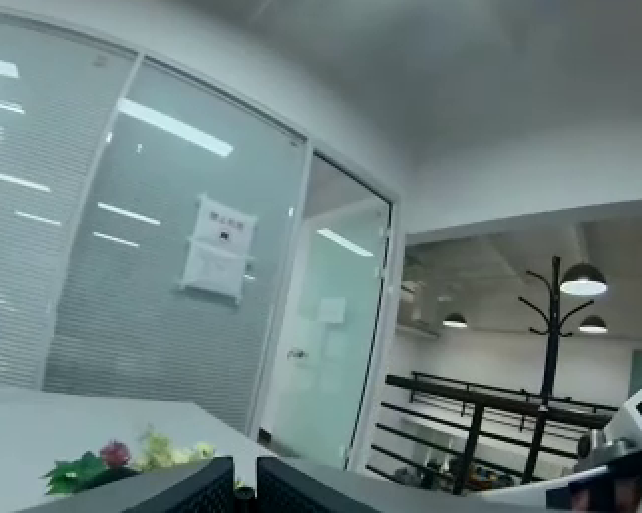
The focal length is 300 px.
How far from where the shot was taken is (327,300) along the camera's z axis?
2.51 metres

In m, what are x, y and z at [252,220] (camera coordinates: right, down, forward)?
(-0.367, -0.202, 1.620)

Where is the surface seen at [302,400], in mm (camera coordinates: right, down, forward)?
(-122, 1192, 2337)

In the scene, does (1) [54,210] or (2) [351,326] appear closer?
(1) [54,210]

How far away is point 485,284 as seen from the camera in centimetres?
443.1

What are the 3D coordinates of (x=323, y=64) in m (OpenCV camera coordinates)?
(0.079, -1.513, 2.285)

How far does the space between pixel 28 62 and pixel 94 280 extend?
1165 millimetres

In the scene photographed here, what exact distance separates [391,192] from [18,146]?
2476 millimetres

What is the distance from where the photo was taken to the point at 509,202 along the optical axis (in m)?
2.09

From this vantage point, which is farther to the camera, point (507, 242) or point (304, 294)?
point (507, 242)

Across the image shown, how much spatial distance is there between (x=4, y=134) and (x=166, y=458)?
1481mm

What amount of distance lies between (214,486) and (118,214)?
1.40 m

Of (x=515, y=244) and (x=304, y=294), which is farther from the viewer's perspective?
(x=515, y=244)

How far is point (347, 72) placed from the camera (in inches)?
96.04

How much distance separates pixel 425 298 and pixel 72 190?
4.50 m

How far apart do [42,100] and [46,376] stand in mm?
1267

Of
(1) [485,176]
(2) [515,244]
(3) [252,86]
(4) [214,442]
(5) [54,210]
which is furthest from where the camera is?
(2) [515,244]

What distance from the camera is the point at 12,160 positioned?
0.86 meters

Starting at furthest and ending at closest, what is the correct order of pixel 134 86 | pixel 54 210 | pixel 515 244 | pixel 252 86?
pixel 515 244, pixel 252 86, pixel 134 86, pixel 54 210

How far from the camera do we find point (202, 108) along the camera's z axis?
1526 millimetres

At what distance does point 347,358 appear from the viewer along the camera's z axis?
226.5 cm

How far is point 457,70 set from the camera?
7.550ft

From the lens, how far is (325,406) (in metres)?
2.20
